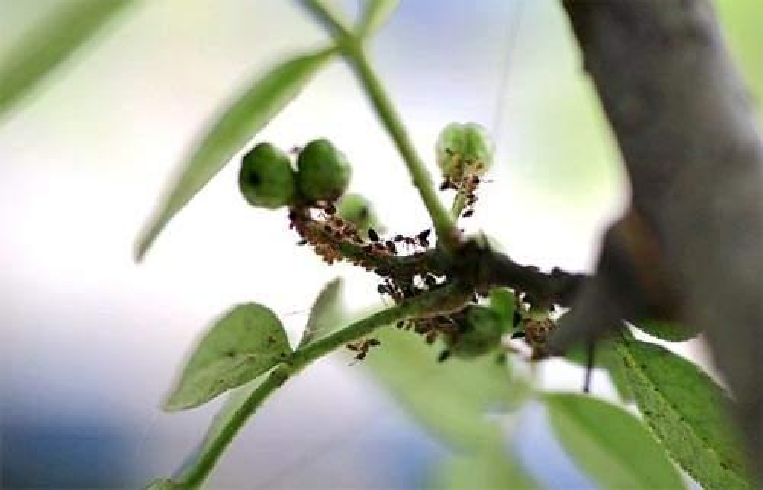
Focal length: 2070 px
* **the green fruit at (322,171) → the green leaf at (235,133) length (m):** 0.01
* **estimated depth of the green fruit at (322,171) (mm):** 167
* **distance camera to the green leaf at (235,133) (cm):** 16
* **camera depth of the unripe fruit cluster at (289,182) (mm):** 167
